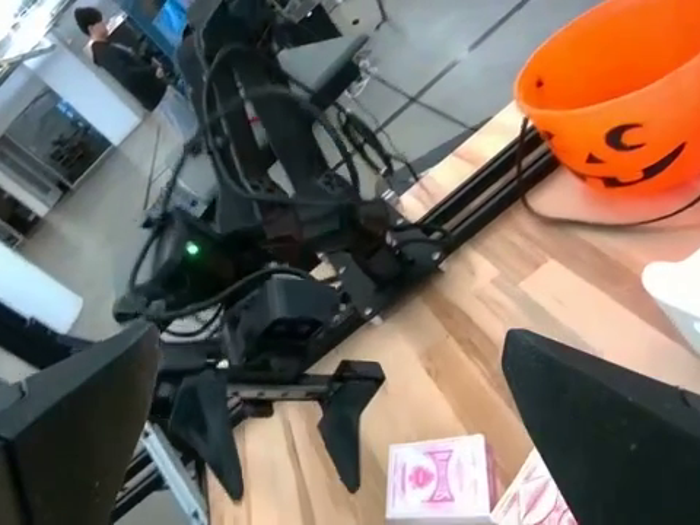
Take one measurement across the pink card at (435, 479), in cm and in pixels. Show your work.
Physical span ≈ 9.3 cm
Edge pixels: (388, 479), (492, 479)
Span in pixels = 492 - 388 = 104 px
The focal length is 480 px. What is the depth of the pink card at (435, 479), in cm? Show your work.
Distance = focal length * physical span / span in pixels = 480 * 9.3 / 104 = 42.9 cm
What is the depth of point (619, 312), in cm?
41.2
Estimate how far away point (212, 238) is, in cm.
40.2
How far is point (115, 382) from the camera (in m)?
0.085
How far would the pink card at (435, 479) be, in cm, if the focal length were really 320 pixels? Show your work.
Distance = focal length * physical span / span in pixels = 320 * 9.3 / 104 = 28.6 cm
